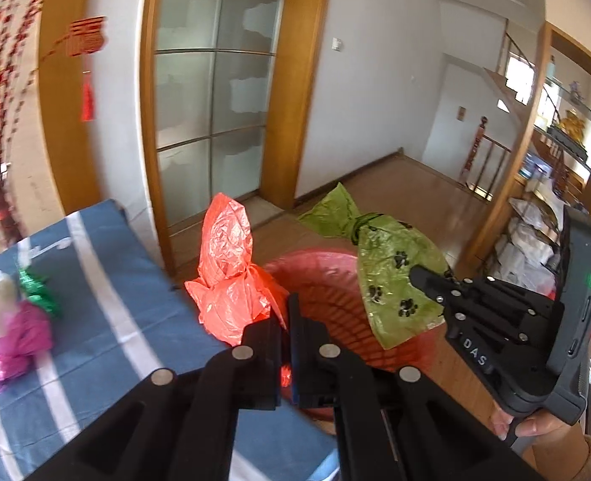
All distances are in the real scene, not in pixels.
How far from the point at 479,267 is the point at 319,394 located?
6.877ft

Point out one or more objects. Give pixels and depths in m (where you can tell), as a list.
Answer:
- green bag (396, 275): 0.202 m
- knotted red plastic bag (231, 275)
- basket (328, 283): 0.466 m
- blue striped cloth (109, 283): 0.291 m

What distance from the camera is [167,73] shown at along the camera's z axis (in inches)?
36.00

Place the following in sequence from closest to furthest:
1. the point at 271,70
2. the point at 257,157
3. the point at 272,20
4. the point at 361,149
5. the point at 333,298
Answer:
1. the point at 333,298
2. the point at 272,20
3. the point at 271,70
4. the point at 257,157
5. the point at 361,149

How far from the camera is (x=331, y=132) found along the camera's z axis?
1.796m

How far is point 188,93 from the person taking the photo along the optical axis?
1068mm

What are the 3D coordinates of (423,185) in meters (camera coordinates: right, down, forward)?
(1.589, -0.681, 2.890)

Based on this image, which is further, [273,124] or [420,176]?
[420,176]

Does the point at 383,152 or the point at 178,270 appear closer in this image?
the point at 178,270

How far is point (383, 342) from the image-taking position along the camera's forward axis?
19.2cm

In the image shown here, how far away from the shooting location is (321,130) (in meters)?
1.684

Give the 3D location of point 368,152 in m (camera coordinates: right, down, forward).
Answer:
(0.771, -0.919, 2.541)

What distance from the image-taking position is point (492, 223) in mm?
1438

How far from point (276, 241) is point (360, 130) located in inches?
53.44

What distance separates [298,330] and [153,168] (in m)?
0.987

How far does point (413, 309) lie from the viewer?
191 millimetres

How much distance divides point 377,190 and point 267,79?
1.529 m

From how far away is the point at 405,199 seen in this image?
7.948 ft
